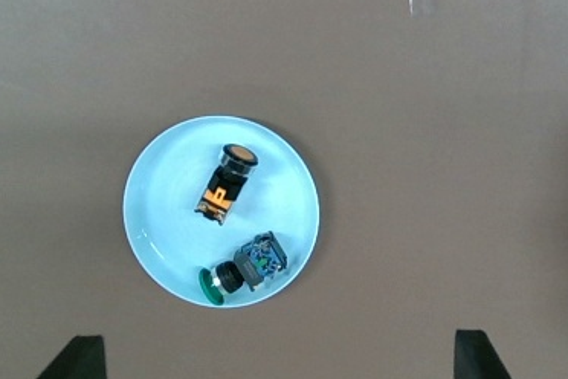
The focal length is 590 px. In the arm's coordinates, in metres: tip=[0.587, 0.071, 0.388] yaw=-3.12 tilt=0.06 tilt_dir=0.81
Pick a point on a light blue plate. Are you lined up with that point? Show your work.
Light blue plate: at (174, 242)
Spot straight below the gripper: (329, 133)
Gap right in the picture ≈ -0.153 m
Gap up in the picture ≈ -0.104 m
Picture right, in the arm's axes = (cos(yaw), sin(yaw)) = (cos(-3.12), sin(-3.12)) = (-1.000, -0.022)
Picture up, in the arm's axes = (-sin(yaw), cos(yaw)) = (0.022, -1.000)
Move = gap right × picture right + gap up × picture up = -0.153 × (-1.000, -0.022) + (-0.104) × (0.022, -1.000) = (0.151, 0.107) m
New position = tip + move = (0.587, 0.071) + (0.151, 0.107) = (0.738, 0.178) m
Length of the move = √(0.151² + 0.107²) = 0.185 m
Lined up (within 0.02 m)? 0.185 ≥ 0.02, so no
